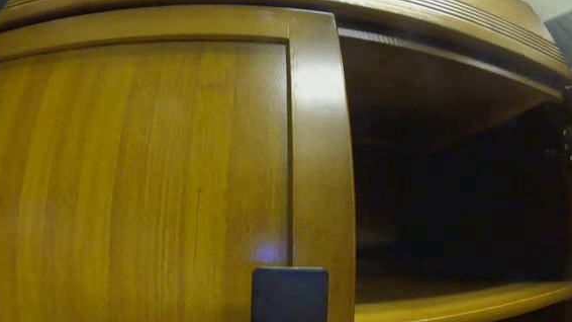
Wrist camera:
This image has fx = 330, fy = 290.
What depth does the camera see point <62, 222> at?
Maybe 137 mm.
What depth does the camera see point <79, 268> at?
Maybe 132 mm.
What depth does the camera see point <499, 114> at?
Maybe 318 mm.
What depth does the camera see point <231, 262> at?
Maybe 147 mm.
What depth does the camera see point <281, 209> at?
Maybe 159 mm.
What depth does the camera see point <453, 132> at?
Maybe 402 mm.
